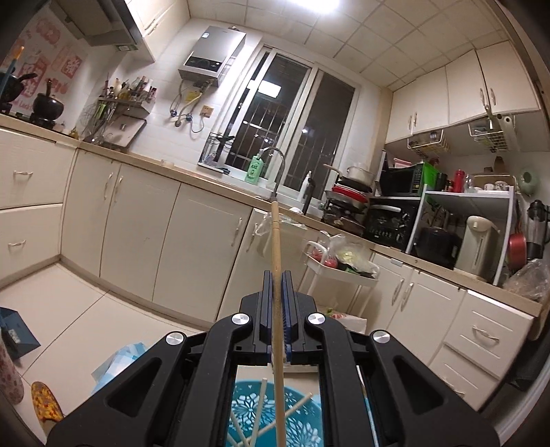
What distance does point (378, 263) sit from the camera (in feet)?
3.60

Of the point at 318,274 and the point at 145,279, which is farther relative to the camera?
the point at 145,279

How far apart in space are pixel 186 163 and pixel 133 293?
982mm

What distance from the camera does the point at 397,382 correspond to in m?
0.04

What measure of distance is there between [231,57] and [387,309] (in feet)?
6.74

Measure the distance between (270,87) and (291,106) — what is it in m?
0.27

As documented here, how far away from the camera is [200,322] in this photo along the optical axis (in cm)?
105.6

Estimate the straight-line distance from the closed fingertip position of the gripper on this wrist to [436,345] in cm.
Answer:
89.0

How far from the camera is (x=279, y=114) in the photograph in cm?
167.1

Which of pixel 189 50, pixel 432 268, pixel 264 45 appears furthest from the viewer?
pixel 264 45

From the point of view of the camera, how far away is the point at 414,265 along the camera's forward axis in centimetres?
84.0

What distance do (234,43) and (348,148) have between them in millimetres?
1354

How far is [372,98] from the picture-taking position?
5.622 ft

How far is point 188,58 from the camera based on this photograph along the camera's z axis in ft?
3.84

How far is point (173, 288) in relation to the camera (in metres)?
1.00

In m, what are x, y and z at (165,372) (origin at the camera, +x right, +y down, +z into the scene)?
(-0.032, 0.044, 0.045)

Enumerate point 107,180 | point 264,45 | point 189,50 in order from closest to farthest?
point 107,180 → point 189,50 → point 264,45

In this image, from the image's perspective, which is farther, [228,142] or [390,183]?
[228,142]

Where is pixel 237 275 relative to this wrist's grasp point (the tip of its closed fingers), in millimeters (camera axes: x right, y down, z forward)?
(-182, 228, 906)

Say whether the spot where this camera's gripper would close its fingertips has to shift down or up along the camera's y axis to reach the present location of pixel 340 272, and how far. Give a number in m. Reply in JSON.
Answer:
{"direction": "down", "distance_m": 0.172}

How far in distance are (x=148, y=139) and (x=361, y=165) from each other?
1660 millimetres

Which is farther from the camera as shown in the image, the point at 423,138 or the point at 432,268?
the point at 423,138

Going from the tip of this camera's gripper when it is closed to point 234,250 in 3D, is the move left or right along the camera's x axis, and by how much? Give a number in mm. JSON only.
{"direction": "left", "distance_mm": 194}

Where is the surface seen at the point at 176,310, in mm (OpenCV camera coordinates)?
(-538, 482, 1021)

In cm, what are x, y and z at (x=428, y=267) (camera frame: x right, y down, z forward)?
(69.6, 19.7, 74.9)

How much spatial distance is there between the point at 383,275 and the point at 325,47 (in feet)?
6.72

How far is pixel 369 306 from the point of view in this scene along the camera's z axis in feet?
3.40
